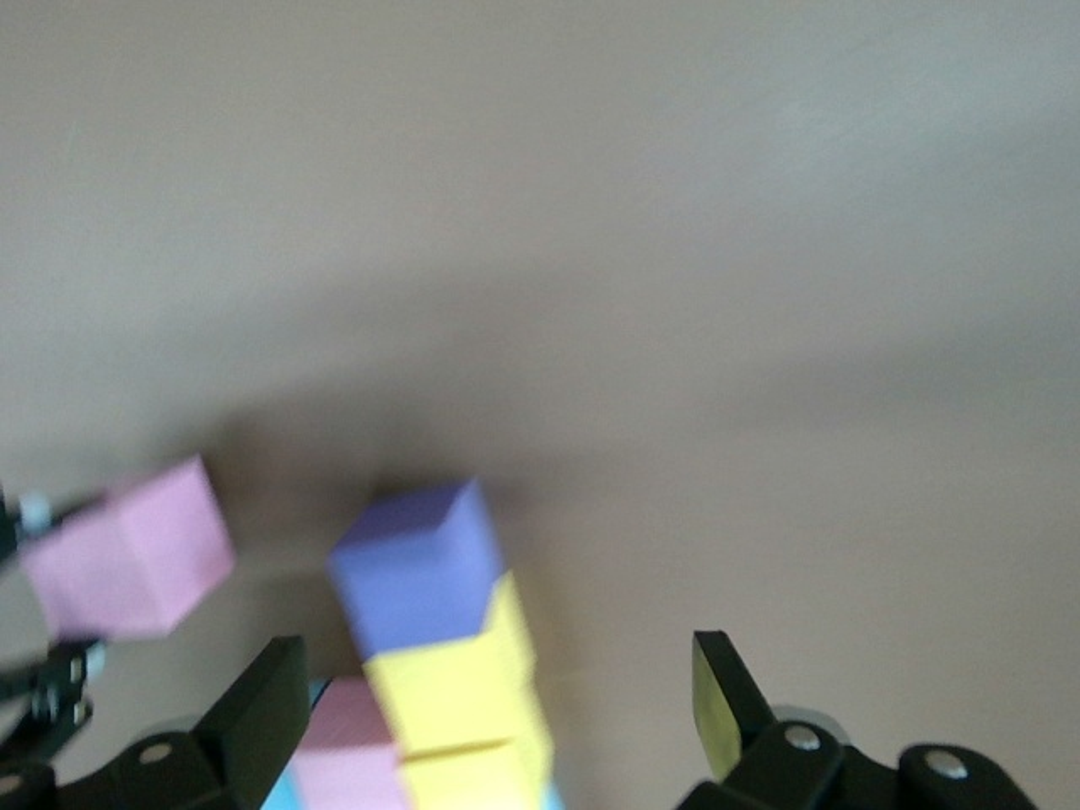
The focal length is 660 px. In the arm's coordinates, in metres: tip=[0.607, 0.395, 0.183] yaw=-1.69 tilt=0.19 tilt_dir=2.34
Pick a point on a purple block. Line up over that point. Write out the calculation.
Purple block: pixel (417, 566)
Where the gripper would land: (563, 427)
Gap right in the picture ≈ -0.065 m
Gap up in the picture ≈ -0.053 m
Picture right, in the arm's axes = (cos(yaw), sin(yaw)) = (cos(-1.69), sin(-1.69)) = (-0.119, -0.993)
Picture up, in the arm's axes = (-sin(yaw), cos(yaw)) = (0.993, -0.119)
Move = gap right × picture right + gap up × picture up = -0.065 × (-0.119, -0.993) + (-0.053) × (0.993, -0.119) = (-0.045, 0.071) m
Goal = tip + move = (0.607, 0.395) + (-0.045, 0.071) = (0.562, 0.466) m
Distance to move = √((-0.045)² + 0.071²) = 0.084 m
Lined up already (within 0.02 m)? 0.084 ≥ 0.02, so no
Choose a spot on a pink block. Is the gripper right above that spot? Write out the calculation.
Pink block: pixel (129, 564)
Where the gripper would land: (563, 427)
Gap right in the picture ≈ -0.205 m
Gap up in the picture ≈ -0.054 m
Picture right, in the arm's axes = (cos(yaw), sin(yaw)) = (cos(-1.69), sin(-1.69)) = (-0.119, -0.993)
Picture up, in the arm's axes = (-sin(yaw), cos(yaw)) = (0.993, -0.119)
Move = gap right × picture right + gap up × picture up = -0.205 × (-0.119, -0.993) + (-0.054) × (0.993, -0.119) = (-0.029, 0.210) m
Goal = tip + move = (0.607, 0.395) + (-0.029, 0.210) = (0.578, 0.605) m
Distance to move = √((-0.029)² + 0.210²) = 0.212 m
Lined up (within 0.02 m)? 0.212 ≥ 0.02, so no
